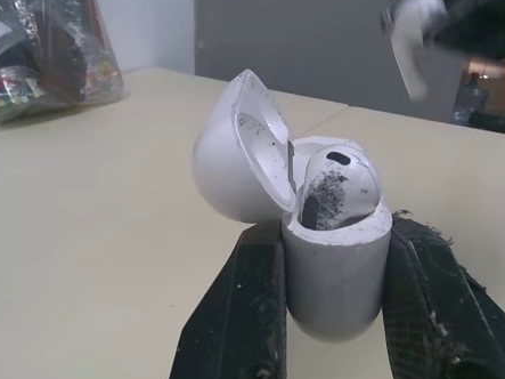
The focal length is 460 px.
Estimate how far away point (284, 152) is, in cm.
8.5
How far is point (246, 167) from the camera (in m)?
0.076
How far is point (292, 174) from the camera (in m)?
0.084
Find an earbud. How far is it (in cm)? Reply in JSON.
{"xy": [342, 188], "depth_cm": 8.0}
